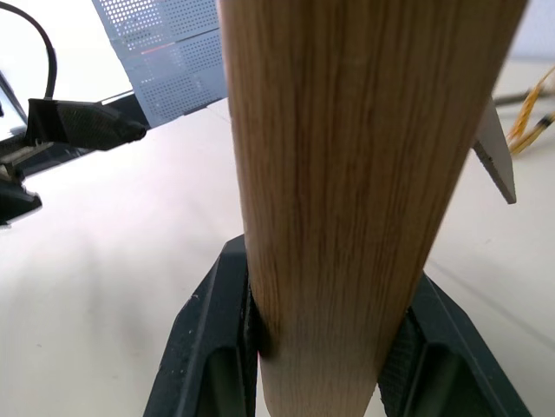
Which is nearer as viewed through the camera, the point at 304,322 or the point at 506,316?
the point at 304,322

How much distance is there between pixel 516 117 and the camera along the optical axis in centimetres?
34.7

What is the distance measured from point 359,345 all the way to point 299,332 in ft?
0.040

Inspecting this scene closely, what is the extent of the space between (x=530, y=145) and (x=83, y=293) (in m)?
0.437

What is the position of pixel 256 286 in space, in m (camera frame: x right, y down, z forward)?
(-0.003, 0.014, 0.062)

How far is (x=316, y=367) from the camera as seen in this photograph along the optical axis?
0.070m

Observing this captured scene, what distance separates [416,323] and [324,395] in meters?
0.031

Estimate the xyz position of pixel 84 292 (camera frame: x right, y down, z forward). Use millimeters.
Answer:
(-177, 79, 319)

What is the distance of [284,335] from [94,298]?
0.984ft

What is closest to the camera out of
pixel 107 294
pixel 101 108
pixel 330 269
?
pixel 330 269

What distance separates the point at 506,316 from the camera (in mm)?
200

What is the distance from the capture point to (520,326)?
19.3 cm

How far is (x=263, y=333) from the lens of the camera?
0.067 metres

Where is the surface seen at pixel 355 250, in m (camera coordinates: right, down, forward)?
(0.013, 0.007, 0.053)

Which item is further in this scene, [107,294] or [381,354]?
[107,294]

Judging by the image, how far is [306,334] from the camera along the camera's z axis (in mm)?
63

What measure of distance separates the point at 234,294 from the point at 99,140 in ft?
0.559

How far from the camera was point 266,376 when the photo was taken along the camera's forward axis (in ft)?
0.262

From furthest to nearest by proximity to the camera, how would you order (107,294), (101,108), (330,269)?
1. (107,294)
2. (101,108)
3. (330,269)

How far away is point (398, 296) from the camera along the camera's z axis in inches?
2.30

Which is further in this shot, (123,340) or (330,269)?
(123,340)

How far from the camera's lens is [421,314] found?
0.202 feet
